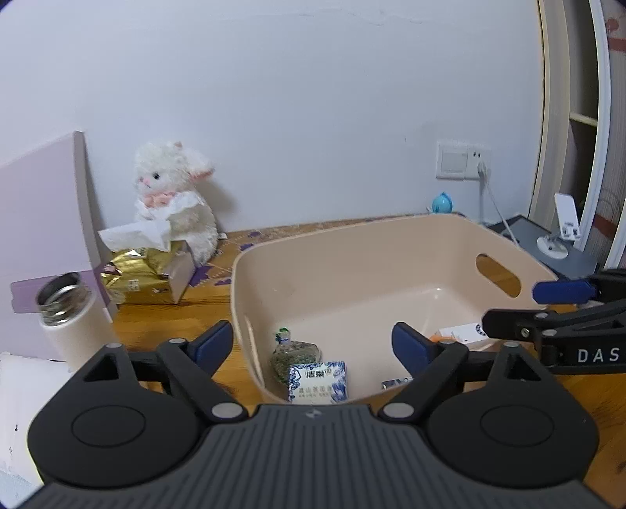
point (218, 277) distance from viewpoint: 18 inches.
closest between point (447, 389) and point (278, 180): Point (447, 389).
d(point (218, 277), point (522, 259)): 17 inches.
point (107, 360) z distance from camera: 3 inches.
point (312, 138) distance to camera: 22 inches.
